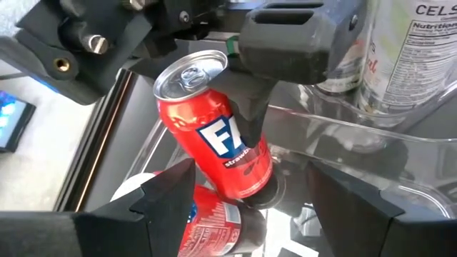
Work out how far left or right the silver can at <421, 43> is from the claw. Answer: Right 10.1 centimeters
Going 2.5 centimeters along the direction the fingers point: short of the silver can at <421, 43> still? Yes or no? Answer: Yes
Per the end effector's camera, does it need to go up or down to point at the silver can at <421, 43>? Answer: Up
